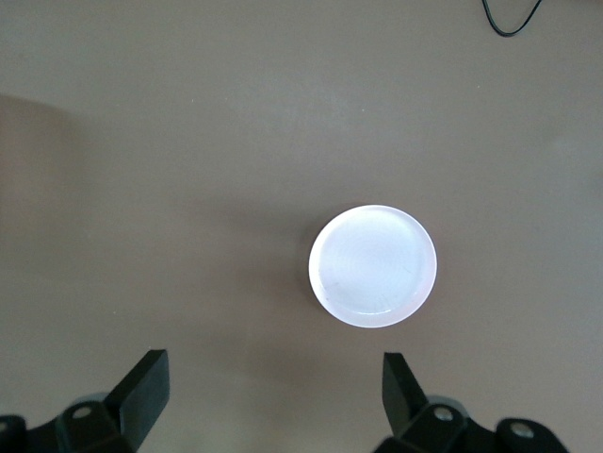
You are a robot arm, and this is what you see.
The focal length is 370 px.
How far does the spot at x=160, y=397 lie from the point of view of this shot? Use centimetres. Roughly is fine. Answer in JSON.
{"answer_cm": 14}

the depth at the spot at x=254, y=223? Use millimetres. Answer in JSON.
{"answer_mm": 541}

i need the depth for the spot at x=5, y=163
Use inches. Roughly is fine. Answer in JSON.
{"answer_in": 21}

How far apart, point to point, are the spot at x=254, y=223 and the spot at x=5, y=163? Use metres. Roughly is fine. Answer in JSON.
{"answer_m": 0.38}

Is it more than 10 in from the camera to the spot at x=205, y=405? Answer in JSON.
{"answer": true}

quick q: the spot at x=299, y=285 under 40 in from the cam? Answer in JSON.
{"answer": true}

